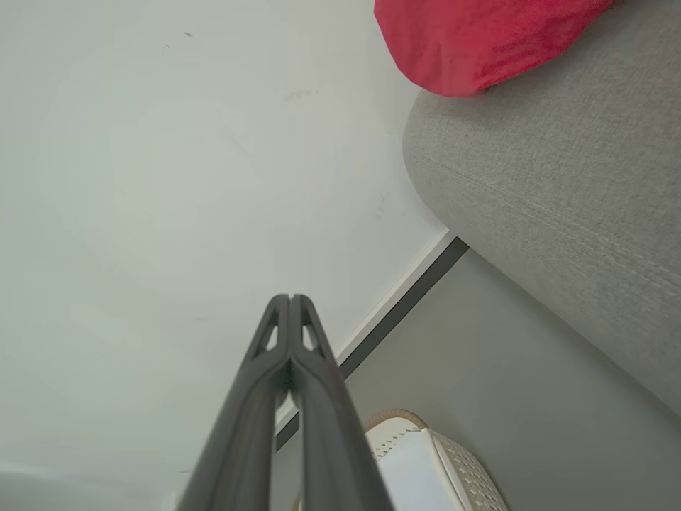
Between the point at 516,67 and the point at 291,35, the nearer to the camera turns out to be the point at 516,67.
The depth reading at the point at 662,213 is 17.7 centimeters.
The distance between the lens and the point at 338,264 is 67.0 centimeters.
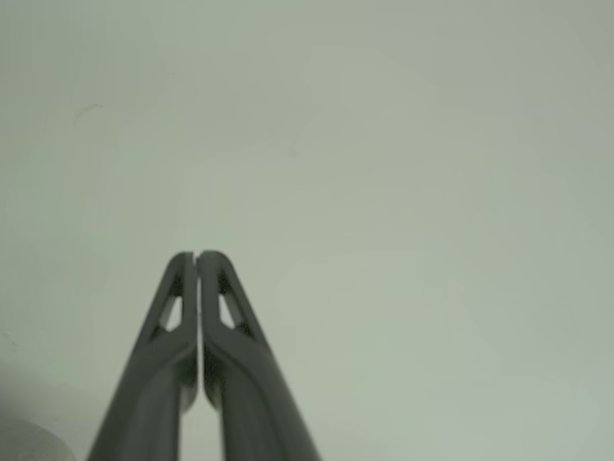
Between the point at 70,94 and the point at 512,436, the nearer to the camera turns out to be the point at 70,94.
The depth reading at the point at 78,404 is 75.5 centimeters.
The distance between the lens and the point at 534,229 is 71.7 centimeters.
